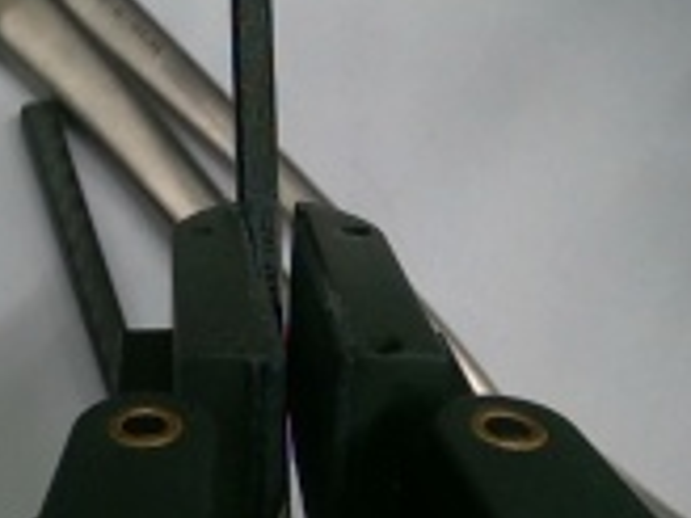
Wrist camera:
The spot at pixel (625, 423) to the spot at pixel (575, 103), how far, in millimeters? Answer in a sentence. The distance of the spot at pixel (625, 423) from the spot at pixel (575, 103) is about 70 mm.
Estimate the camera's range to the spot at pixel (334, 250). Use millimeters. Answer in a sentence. Looking through the camera, the spot at pixel (334, 250) is about 91 mm away.
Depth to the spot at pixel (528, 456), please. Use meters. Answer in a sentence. In camera coordinates, the spot at pixel (528, 456) has a depth of 0.070 m.
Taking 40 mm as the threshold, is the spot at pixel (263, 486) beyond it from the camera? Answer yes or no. Yes
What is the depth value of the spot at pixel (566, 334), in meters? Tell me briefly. The spot at pixel (566, 334) sits 0.174 m from the camera.
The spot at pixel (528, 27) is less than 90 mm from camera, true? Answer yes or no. No
